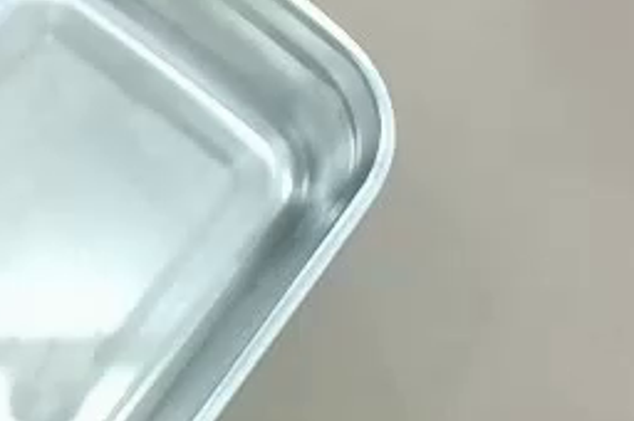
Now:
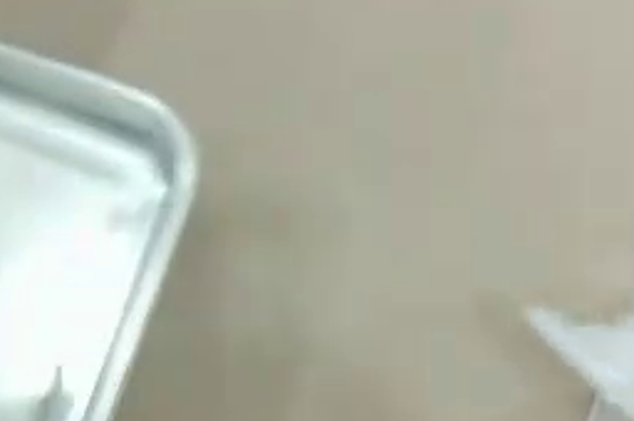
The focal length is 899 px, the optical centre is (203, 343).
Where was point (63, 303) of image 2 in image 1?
[110, 311]
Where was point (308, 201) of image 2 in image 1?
[471, 278]
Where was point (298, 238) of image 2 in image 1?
[449, 322]
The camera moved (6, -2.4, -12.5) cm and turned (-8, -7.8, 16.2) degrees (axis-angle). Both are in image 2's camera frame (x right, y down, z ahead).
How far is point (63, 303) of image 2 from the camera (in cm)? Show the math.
In image 1: (110, 311)
Lens distortion: small
Without the rotation = (110, 311) rotated by (8, 7.8, -16.2) degrees = (208, 196)
Shift in x = 208 - 63 = 145 px
Pixels from centre = 208 - 203 = 5 px
Depth = (focal length × move right - pixels from centre × move ahead) / shift = (899 × 6 - 5 × (-12.5)) / 145 = (5394 - (-62.5)) / 145 = 5456.5 / 145 = 37.6 cm
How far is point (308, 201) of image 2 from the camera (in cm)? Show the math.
In image 1: (471, 278)
Lens distortion: too large to triangulate
Depth by eye ≈ 37.7 cm
